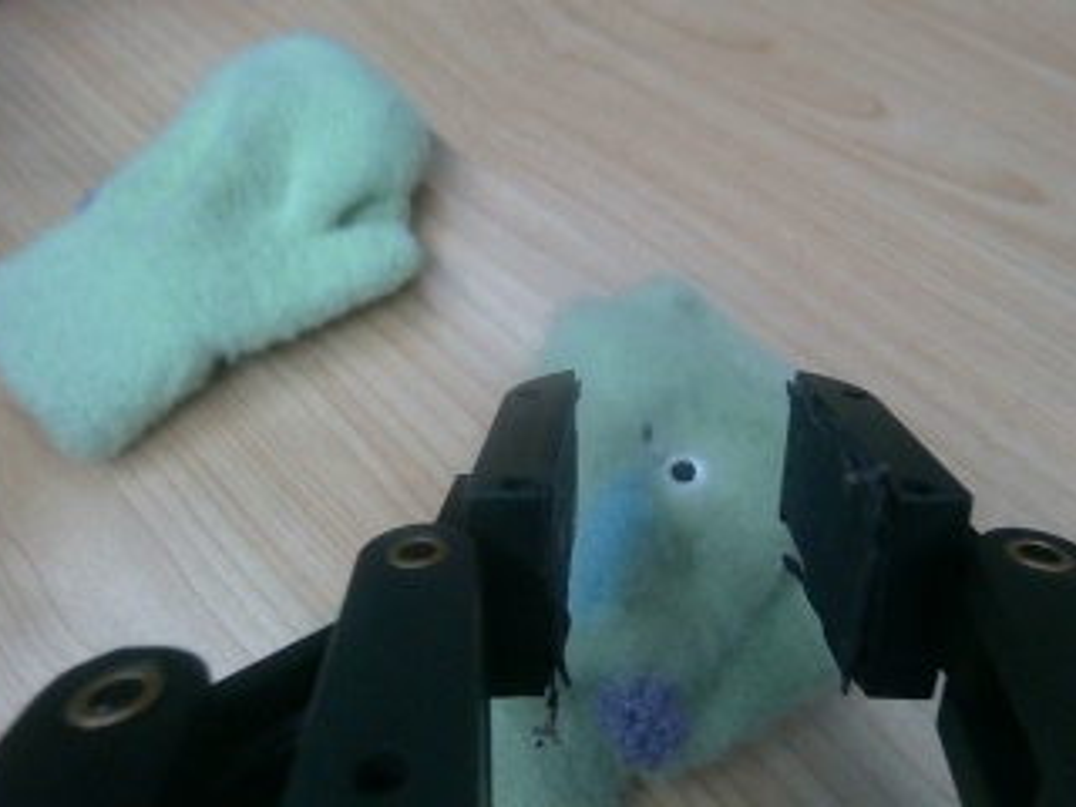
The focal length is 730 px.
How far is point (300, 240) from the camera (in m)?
0.17
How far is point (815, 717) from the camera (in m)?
0.14
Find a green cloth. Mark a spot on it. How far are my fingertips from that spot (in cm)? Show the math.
Where the fingertips would meet: at (668, 445), depth: about 11.2 cm
Green cloth: at (243, 233), depth: about 16.8 cm
Ahead = object depth - fingertip depth = 16.8 - 11.2 = 5.6 cm
Right of the fingertips: about -9.4 cm
Down from the fingertips: about -4.6 cm
Total distance = sqrt(ahead^2 + right^2 + down^2) = sqrt(5.6^2 + (-9.4)^2 + (-4.6)^2) = 11.9 cm
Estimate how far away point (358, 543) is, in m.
0.15
